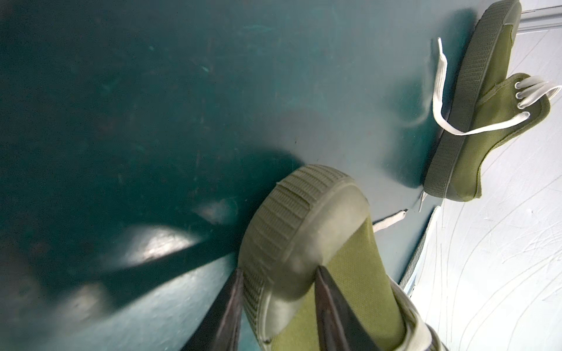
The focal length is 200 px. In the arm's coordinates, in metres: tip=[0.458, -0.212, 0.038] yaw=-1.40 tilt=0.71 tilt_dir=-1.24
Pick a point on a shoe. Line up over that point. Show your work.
Shoe: at (500, 106)
Going straight down, the gripper lands at: (278, 281)
Error right in the picture ~ 0.318 m
Error up in the picture ~ 0.063 m
Picture right, in the arm's axes = (cos(yaw), sin(yaw)) = (cos(-1.40), sin(-1.40)) = (0.170, -0.985)
Picture up, in the arm's axes = (-sin(yaw), cos(yaw)) = (0.985, 0.170)
Move = error right * picture right + error up * picture up = 0.318 * (0.170, -0.985) + 0.063 * (0.985, 0.170) = (0.116, -0.303) m
Target = tip + move = (0.458, -0.212) + (0.116, -0.303) = (0.574, -0.515) m
Distance to move = sqrt(0.116**2 + (-0.303)**2) = 0.324 m
Lined up before the move (within 0.02 m)? 0.324 >= 0.02, so no
